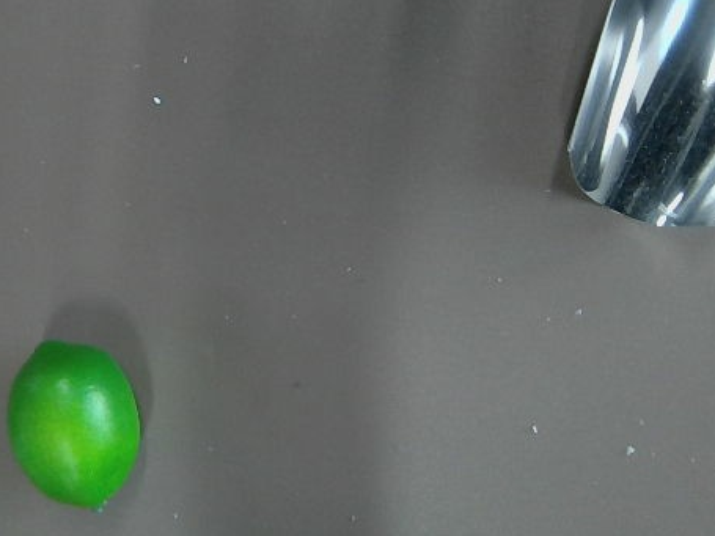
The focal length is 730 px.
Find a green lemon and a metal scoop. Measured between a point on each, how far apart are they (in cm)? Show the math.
Green lemon: pixel (73, 411), depth ≈ 30.4 cm
Metal scoop: pixel (687, 120), depth ≈ 29.1 cm
Offset in the image plane ≈ 27.8 cm
Depth offset = 30.4 − 29.1 = 1.3 cm
Total distance = √(offset in the image plane² + depth offset²) = √(27.8² + 1.3²) = 27.8 cm
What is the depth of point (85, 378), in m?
0.311
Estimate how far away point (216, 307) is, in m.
0.339
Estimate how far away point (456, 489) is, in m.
0.324
